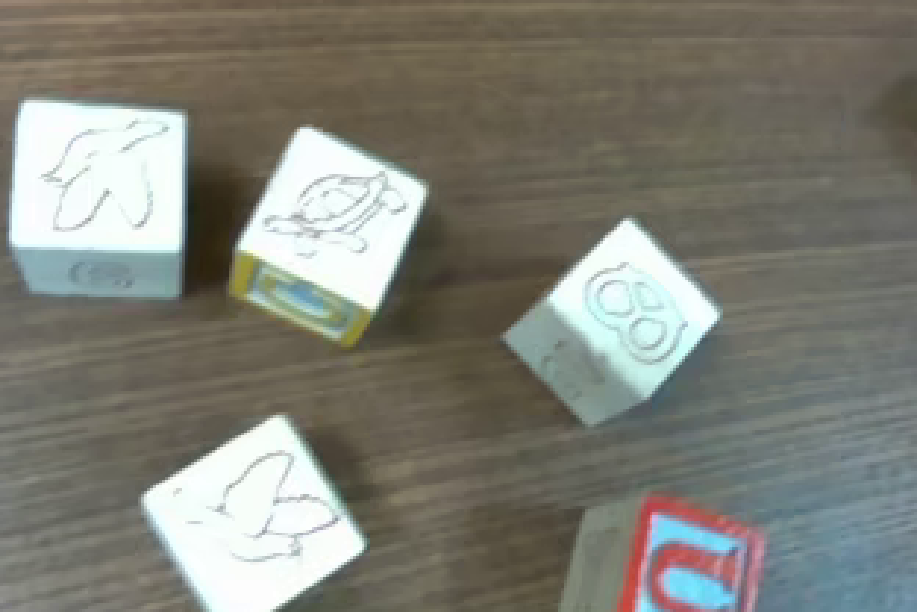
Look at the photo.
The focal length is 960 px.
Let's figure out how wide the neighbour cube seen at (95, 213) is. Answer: ~30 millimetres
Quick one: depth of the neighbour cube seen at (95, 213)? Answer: ~178 millimetres
